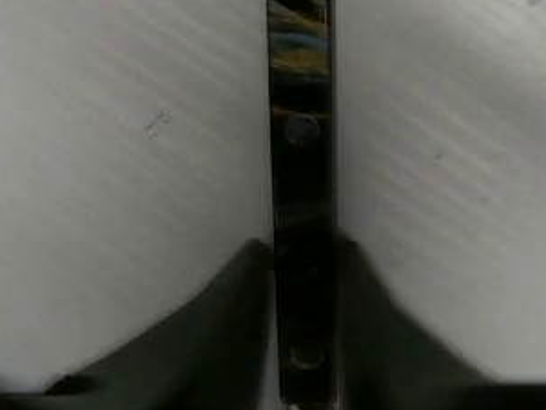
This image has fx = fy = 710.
Could you check if point (233, 51) is closer to the camera than 300 mm? Write 1 for yes and 0 for no. Answer: 1
Compared with point (271, 69), is point (401, 351) closer to the camera? Write 1 for yes and 0 for no. Answer: 1
whats closer to the camera point (213, 225) or point (323, 104) Answer: Should be point (323, 104).
